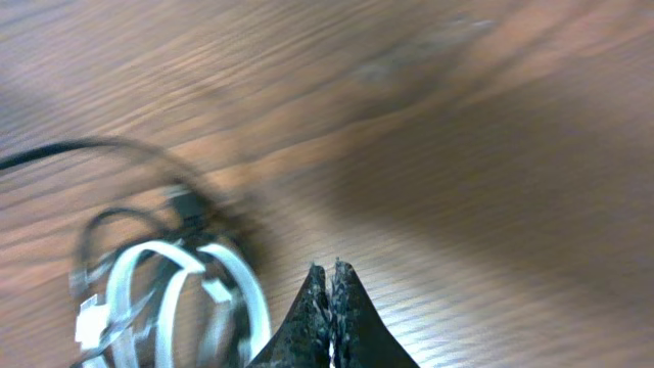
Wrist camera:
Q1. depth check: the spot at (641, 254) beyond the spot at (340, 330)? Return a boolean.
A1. True

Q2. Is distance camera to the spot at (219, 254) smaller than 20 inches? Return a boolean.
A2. True

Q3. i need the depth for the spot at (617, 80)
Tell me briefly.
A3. That's 6.9 inches.

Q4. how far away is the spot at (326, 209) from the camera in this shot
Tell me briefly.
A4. Roughly 7.7 inches from the viewpoint.

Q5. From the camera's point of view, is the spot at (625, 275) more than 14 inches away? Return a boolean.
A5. False

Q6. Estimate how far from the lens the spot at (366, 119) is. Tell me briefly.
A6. 7.8 inches or so.

